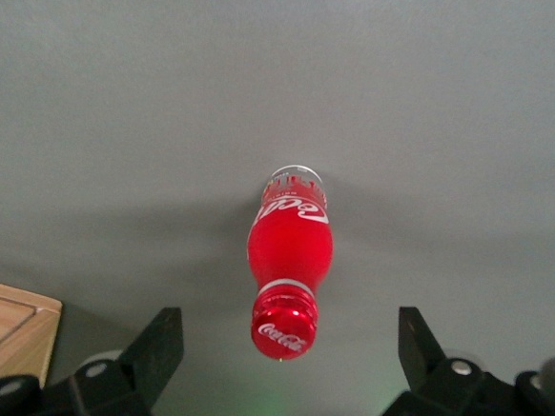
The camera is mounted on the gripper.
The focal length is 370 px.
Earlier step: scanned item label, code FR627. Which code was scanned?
The scanned code was FR627.
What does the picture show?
A red Coca-Cola bottle sits on a plain grey surface between two black gripper fingers, with the corner of a wooden object at the left edge.
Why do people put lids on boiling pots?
A lid traps heat so the water boils faster.
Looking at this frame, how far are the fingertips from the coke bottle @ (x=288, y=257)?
39 millimetres.
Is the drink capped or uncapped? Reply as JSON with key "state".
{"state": "capped"}
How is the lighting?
Dim and soft, with faint shadows
